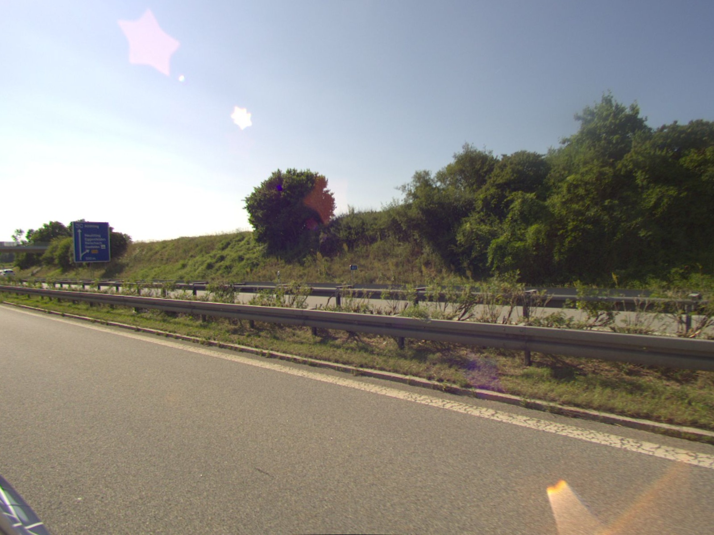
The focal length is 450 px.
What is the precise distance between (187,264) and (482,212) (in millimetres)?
35580

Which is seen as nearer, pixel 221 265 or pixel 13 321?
pixel 13 321

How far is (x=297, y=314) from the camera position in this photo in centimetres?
810

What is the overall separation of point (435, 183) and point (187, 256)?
32.5 m

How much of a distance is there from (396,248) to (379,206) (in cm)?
350

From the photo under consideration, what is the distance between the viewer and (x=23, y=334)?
11358mm

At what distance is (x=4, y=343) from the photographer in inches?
387

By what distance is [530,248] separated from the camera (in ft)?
71.0

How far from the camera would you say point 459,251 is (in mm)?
24967

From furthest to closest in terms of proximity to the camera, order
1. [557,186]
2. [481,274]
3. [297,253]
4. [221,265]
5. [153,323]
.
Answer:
[221,265]
[297,253]
[481,274]
[557,186]
[153,323]

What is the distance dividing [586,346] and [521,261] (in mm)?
17705

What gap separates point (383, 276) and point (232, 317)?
63.5 ft

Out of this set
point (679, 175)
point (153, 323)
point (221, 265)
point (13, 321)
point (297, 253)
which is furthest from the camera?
point (221, 265)

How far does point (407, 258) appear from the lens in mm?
29005

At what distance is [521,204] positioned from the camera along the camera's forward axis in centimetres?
2209

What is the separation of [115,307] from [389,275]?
1762 centimetres

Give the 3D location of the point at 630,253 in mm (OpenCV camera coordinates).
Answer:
(12212, -631, 20103)

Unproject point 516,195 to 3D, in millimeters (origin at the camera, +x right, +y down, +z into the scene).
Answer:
(7957, -3480, 22408)

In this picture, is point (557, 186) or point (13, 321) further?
point (557, 186)

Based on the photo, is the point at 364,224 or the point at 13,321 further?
the point at 364,224

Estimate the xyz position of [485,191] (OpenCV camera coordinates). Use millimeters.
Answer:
(7123, -4108, 24819)

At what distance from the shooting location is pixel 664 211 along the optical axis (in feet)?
71.2

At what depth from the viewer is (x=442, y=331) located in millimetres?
6180
